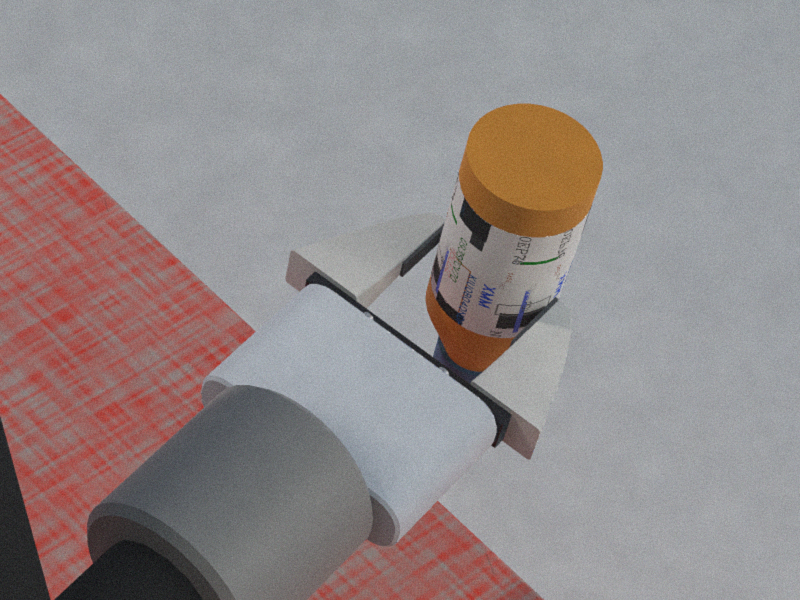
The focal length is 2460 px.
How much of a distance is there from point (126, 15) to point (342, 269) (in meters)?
1.607

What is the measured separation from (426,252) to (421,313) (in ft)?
4.128

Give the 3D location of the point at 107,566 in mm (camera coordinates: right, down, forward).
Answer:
(-93, 85, 785)

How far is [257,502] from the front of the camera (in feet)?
2.590

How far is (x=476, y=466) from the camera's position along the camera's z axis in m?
2.044

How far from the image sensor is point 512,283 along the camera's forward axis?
34.46 inches

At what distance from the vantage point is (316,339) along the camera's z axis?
85.6 centimetres

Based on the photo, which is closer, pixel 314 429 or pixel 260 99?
pixel 314 429

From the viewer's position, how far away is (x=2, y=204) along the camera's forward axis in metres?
1.113

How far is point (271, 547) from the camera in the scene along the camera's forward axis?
31.03 inches

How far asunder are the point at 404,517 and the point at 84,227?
1.081 feet

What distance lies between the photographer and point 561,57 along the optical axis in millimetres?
2405

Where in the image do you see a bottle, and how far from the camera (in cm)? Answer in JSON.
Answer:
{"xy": [509, 231], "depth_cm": 85.3}

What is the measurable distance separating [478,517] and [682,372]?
24.1cm

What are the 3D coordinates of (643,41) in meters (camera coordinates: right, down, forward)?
(0.240, -0.255, 2.423)

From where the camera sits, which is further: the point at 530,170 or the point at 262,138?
the point at 262,138

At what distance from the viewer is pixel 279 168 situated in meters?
2.294

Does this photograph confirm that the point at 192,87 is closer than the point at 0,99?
No
